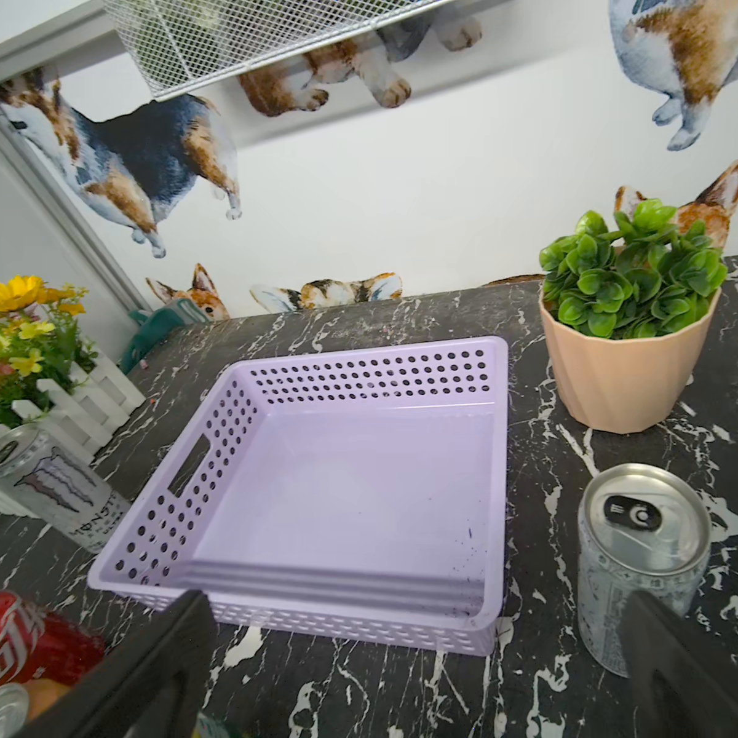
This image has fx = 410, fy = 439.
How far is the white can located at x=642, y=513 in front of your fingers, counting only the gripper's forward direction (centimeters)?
Ignoring sideways offset, the white can located at x=642, y=513 is ahead of the fingertips along the tool axis by 8.8 cm.

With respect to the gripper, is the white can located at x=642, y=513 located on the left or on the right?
The white can located at x=642, y=513 is positioned to the gripper's right.

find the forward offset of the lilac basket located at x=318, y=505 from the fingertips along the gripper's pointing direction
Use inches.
In the pointing direction, the distance still to close between the jaws and the lilac basket located at x=318, y=505 is 10.5 in.

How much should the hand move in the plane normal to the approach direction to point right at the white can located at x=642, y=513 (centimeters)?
The in-plane displacement from the gripper axis to the white can located at x=642, y=513 amounts to 10.7 cm right and 5.7 cm down.

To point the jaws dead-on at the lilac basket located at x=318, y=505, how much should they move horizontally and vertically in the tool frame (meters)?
In the gripper's own frame, pointing the fingers straight at the lilac basket located at x=318, y=505 calls for a shift of 0.106 m left and 0.220 m down.

